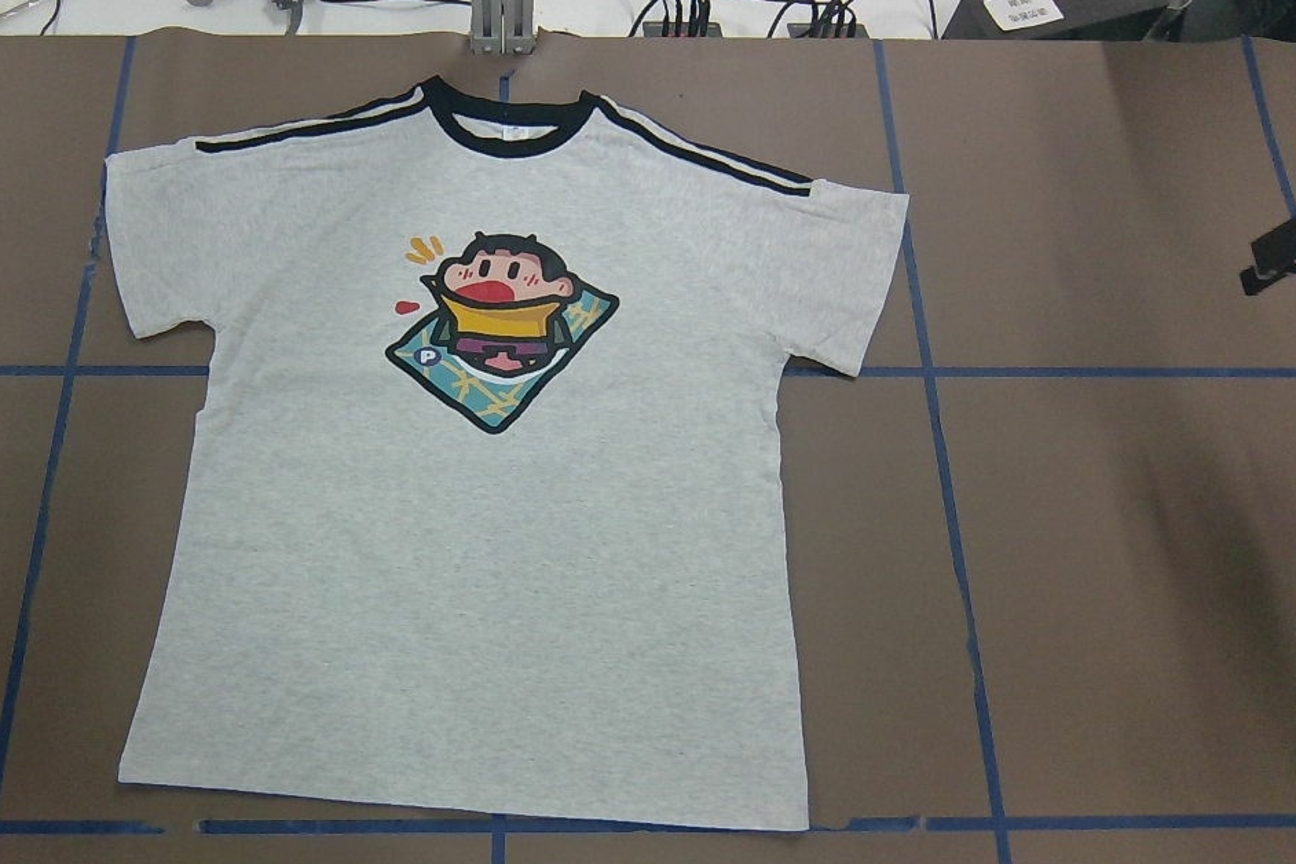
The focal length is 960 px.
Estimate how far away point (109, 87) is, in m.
1.018
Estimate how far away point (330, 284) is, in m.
0.929
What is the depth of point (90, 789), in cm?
76.3
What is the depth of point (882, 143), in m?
0.995
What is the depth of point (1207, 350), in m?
0.913
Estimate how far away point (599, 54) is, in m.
1.030
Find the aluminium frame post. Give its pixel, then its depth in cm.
(501, 21), 98.7 cm
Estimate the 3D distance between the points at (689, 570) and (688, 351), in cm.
21.3
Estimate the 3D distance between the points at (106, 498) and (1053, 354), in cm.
88.2
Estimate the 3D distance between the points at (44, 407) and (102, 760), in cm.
33.0
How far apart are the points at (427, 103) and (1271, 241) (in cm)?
74.6
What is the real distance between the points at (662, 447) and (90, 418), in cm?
52.3
